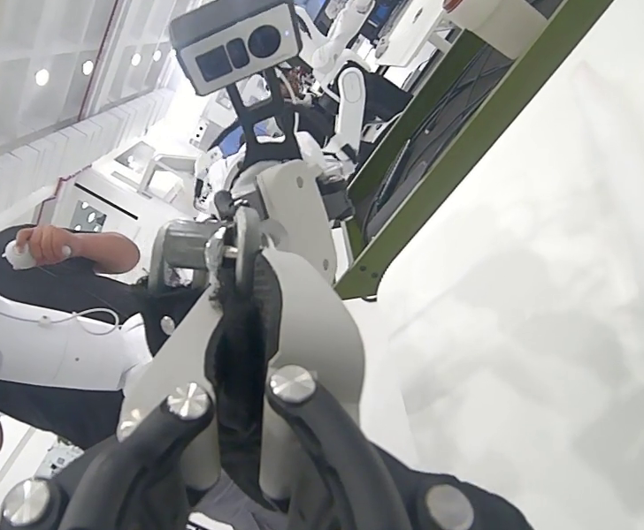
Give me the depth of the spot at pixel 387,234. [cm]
approximately 73.9 cm

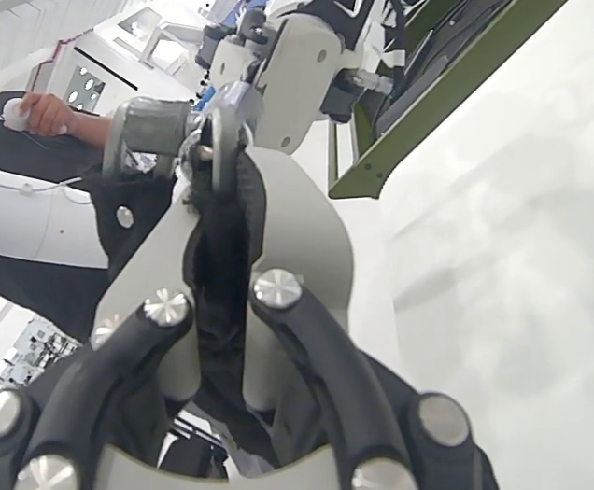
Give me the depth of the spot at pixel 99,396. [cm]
approximately 6.9 cm

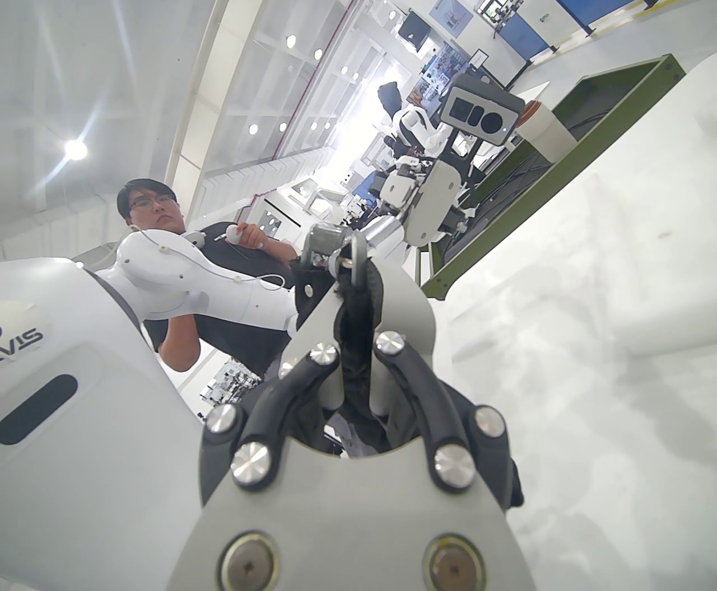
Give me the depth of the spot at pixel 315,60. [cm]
approximately 562.2 cm

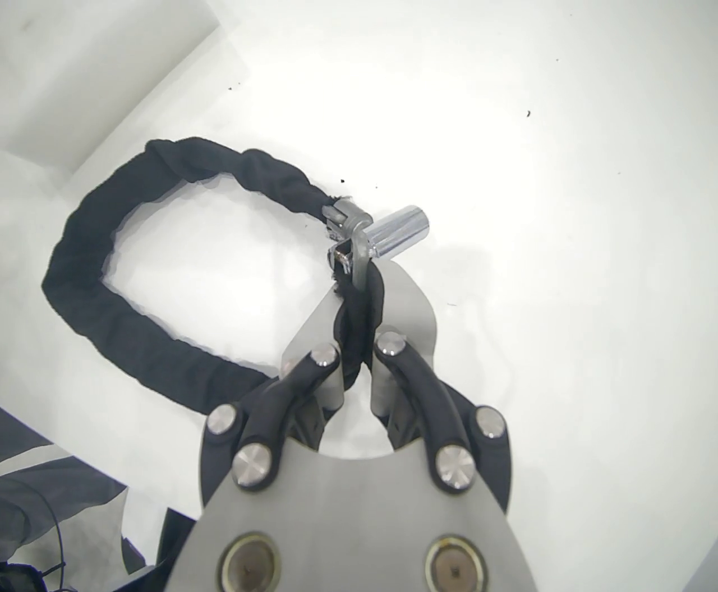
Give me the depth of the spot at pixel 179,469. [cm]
approximately 19.2 cm

